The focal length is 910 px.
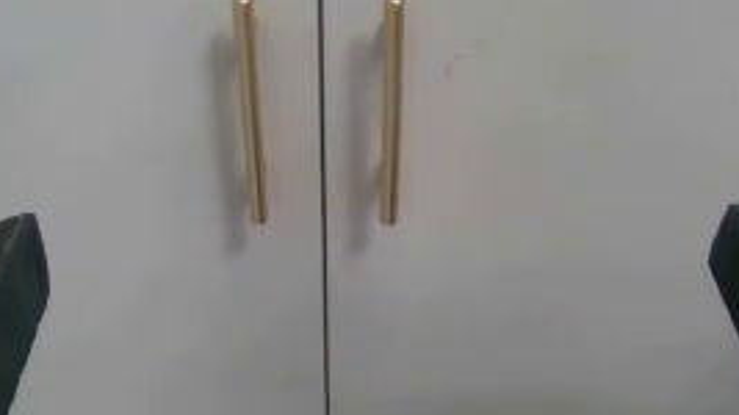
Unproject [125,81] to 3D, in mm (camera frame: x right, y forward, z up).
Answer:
(-144, 533, 73)

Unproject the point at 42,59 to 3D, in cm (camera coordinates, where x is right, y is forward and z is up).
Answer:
(-19.0, 52.3, 8.5)

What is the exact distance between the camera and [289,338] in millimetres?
662

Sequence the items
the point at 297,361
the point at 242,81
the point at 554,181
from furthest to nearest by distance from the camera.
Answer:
the point at 297,361 → the point at 554,181 → the point at 242,81

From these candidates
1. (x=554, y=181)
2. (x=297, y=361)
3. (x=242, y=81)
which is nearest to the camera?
(x=242, y=81)

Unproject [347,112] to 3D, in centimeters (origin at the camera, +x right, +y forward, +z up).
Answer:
(-1.5, 55.2, 5.6)

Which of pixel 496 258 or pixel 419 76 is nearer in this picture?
pixel 419 76

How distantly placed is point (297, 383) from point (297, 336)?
0.168 ft

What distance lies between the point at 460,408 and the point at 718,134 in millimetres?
285

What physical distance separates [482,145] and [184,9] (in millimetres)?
196

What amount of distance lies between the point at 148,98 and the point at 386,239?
18.0cm

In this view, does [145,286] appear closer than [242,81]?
No

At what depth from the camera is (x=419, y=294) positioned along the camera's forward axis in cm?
64.0

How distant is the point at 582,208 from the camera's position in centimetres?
60.1

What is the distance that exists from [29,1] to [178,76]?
9.1cm

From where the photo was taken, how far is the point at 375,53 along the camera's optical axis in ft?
1.735

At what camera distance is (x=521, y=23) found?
1.711 ft

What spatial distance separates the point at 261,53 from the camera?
0.526 metres

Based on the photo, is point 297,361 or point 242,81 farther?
point 297,361

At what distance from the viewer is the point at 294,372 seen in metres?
0.683

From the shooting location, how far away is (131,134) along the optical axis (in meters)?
0.554

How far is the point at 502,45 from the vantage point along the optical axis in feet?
1.737

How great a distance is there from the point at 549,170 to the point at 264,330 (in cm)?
23.3
